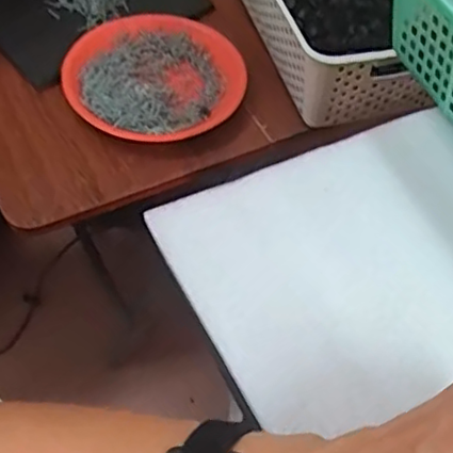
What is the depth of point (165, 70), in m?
0.745
